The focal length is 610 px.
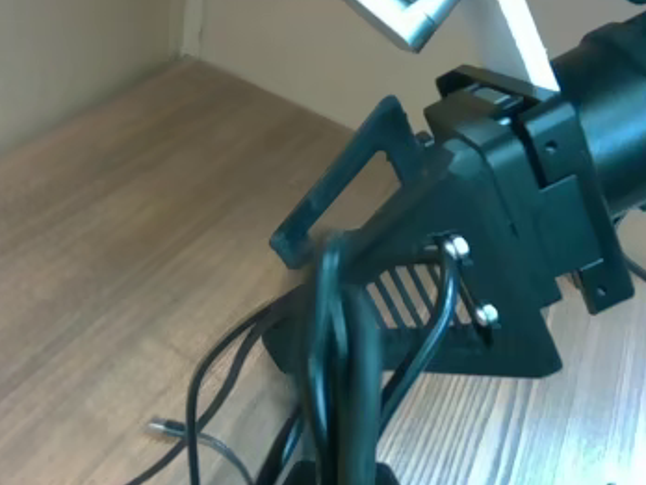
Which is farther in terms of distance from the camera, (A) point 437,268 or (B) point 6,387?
(B) point 6,387

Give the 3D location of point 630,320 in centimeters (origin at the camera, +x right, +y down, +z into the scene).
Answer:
(39.1, 9.9, 74.3)

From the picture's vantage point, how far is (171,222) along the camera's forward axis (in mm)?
693

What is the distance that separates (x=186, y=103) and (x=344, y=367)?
84.4 centimetres

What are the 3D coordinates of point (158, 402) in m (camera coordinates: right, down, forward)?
(-0.144, 0.140, 0.525)

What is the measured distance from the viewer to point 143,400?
524 mm

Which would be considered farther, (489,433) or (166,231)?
(166,231)

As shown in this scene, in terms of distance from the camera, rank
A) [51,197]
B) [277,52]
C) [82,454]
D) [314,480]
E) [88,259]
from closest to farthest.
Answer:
1. [314,480]
2. [82,454]
3. [88,259]
4. [51,197]
5. [277,52]

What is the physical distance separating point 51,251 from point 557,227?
0.576 m

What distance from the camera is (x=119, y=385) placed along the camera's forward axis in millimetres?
528

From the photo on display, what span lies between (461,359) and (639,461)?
21.46 inches

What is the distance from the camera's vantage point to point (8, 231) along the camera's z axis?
62.9 cm

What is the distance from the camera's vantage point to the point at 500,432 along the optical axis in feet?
1.894

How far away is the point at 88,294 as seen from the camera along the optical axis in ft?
1.948

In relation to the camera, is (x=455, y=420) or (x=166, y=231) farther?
(x=166, y=231)

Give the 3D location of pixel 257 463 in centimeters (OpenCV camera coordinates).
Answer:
(-5.6, 18.7, 50.2)

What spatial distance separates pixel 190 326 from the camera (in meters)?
0.592

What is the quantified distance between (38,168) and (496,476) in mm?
598

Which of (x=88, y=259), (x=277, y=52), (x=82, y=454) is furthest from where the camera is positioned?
(x=277, y=52)

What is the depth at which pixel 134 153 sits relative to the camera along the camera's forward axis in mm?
768

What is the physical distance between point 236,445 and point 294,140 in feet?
1.574

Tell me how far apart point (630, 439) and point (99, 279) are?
0.571 metres

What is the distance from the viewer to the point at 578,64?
0.606ft
